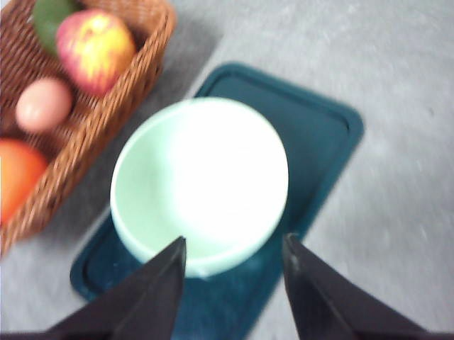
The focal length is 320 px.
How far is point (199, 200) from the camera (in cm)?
28.1
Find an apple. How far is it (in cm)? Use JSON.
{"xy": [95, 42], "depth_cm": 28.3}
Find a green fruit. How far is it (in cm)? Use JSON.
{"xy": [50, 12], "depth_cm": 32.0}
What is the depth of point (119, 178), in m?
0.25
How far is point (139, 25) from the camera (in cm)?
32.1
